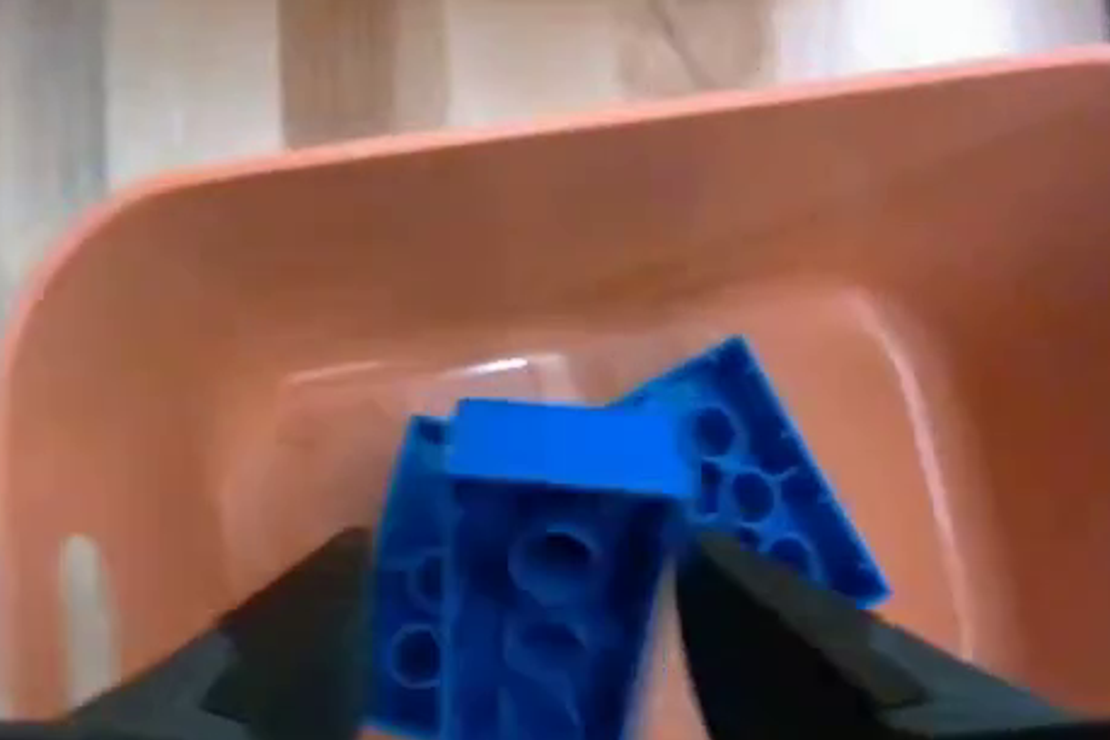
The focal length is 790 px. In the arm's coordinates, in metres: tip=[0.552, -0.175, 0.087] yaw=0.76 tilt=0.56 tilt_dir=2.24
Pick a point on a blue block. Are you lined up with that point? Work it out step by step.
Blue block: pixel (540, 613)
Going straight down, the gripper lands at: (516, 565)
Gap right in the image ~ 0.004 m
Gap up in the image ~ -0.006 m
Image right, in the arm's axes = (cos(yaw), sin(yaw)) = (cos(0.76), sin(0.76)) = (0.725, 0.689)
Image up, in the arm's axes = (-sin(yaw), cos(yaw)) = (-0.689, 0.725)
Move = gap right * image right + gap up * image up = 0.004 * (0.725, 0.689) + (-0.006) * (-0.689, 0.725) = (0.007, -0.002) m
Goal = tip + move = (0.552, -0.175) + (0.007, -0.002) = (0.559, -0.177) m
Distance to move = sqrt(0.007**2 + (-0.002)**2) = 0.007 m
Lined up (within 0.02 m)? 0.007 < 0.02, so yes
